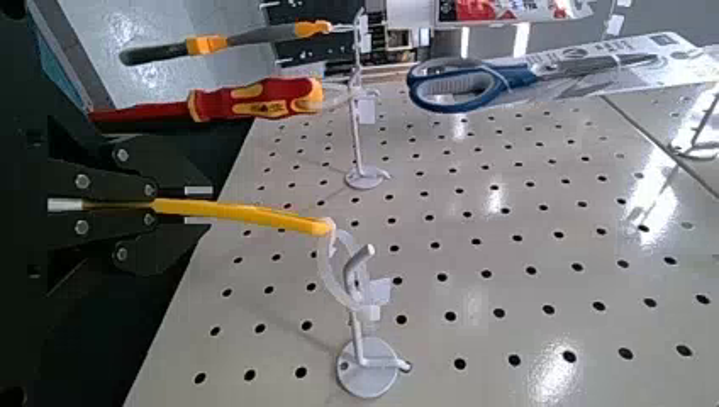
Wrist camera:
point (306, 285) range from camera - 242 millimetres.
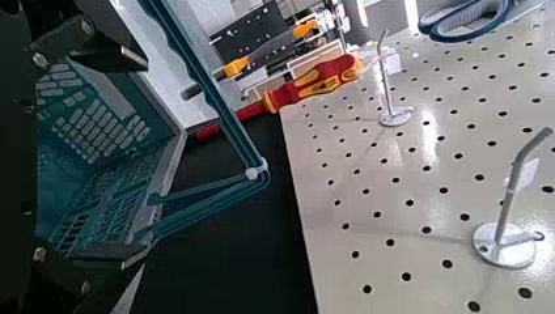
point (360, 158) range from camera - 296 millimetres.
